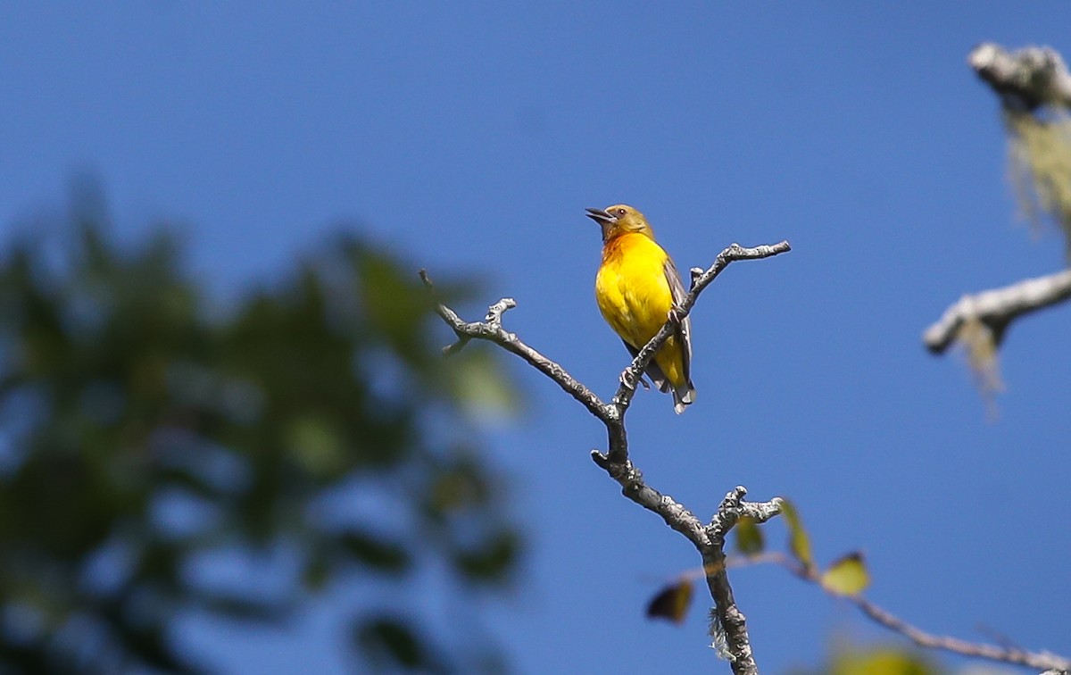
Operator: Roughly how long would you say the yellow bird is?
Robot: Maybe 0.15 metres.
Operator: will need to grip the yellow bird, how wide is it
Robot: Probably around 0.06 metres.
